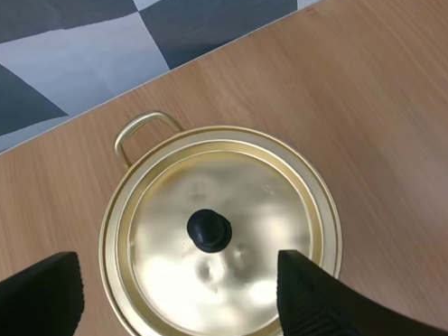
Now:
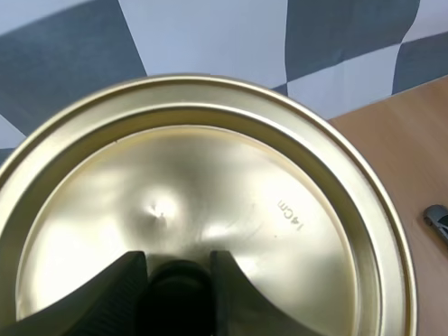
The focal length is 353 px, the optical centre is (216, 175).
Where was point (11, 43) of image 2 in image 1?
out of view
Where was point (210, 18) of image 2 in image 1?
out of view
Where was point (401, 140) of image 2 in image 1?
[428, 14]
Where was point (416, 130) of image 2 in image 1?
out of view
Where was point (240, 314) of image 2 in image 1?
on the gripper
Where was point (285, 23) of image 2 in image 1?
out of view
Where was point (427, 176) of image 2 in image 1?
out of view
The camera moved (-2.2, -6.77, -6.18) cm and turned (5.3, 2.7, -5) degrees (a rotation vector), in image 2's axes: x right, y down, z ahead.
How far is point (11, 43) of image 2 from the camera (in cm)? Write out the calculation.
In image 1: out of view, so can't triangulate
Depth by eye ≈ 28.3 cm
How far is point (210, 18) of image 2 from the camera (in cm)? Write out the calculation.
In image 1: out of view, so can't triangulate
Depth by eye ≈ 32.1 cm
